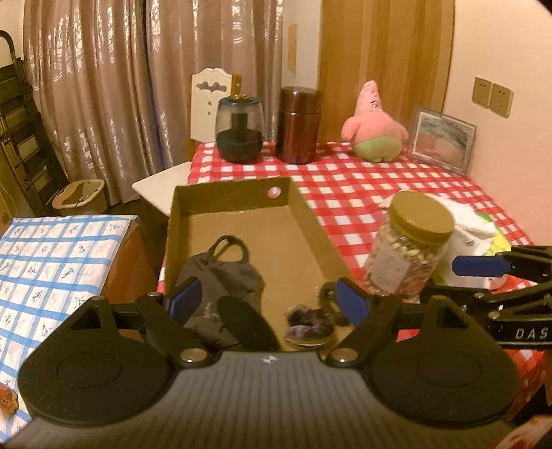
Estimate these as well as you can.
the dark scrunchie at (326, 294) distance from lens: 12.6 inches.
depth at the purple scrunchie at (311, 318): 10.8 inches.
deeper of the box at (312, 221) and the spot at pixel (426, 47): The spot at pixel (426, 47).
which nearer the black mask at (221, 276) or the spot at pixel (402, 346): The spot at pixel (402, 346).
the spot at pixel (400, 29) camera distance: 22.6 inches.
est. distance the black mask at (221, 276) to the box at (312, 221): 6.4 inches.
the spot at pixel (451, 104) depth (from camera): 27.3 inches.
